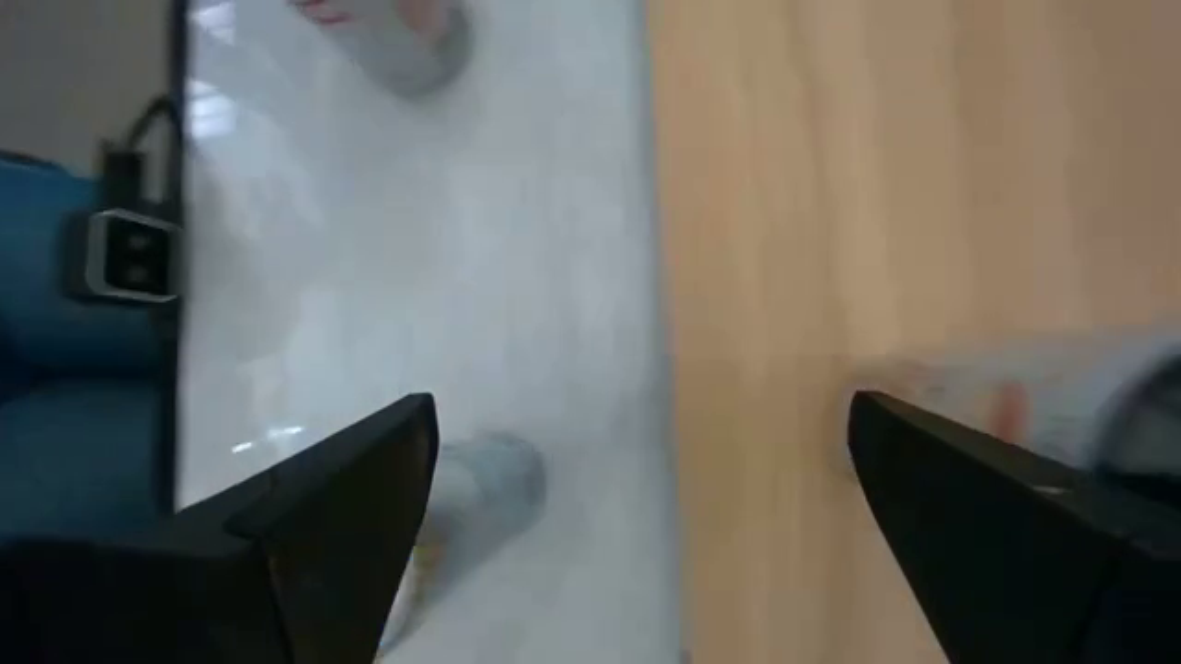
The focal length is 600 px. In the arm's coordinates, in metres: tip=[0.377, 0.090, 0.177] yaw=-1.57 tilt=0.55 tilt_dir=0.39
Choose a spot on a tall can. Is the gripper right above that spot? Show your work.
Tall can: at (403, 37)
Spot straight below the gripper: (691, 425)
Error right in the image ≈ -0.126 m
Error up in the image ≈ 0.173 m
Image right, in the arm's axes = (cos(yaw), sin(yaw)) = (cos(-1.57), sin(-1.57)) = (0.001, -1.000)
Image up, in the arm's axes = (-sin(yaw), cos(yaw)) = (1.000, 0.001)
Move = error right × image right + error up × image up = -0.126 × (0.001, -1.000) + 0.173 × (1.000, 0.001) = (0.173, 0.126) m
Goal = tip + move = (0.377, 0.090) + (0.173, 0.126) = (0.550, 0.216) m
Length of the move = √(0.173² + 0.126²) = 0.214 m
Lined up (within 0.02 m)? 0.214 ≥ 0.02, so no
